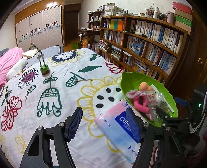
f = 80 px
What's the distance from my viewpoint to the point at (138, 139)?
Approximately 2.5 in.
Work out how far the tissue pack at (116, 129) is from the camera's viewpoint.
Approximately 5.2 in.
Is the point at (67, 81) nearer the camera than the bookshelf at (149, 49), or is it the reverse?
The point at (67, 81).
What's the distance to the flowered bedspread at (51, 103) from the camera position?
Approximately 8.1 in.
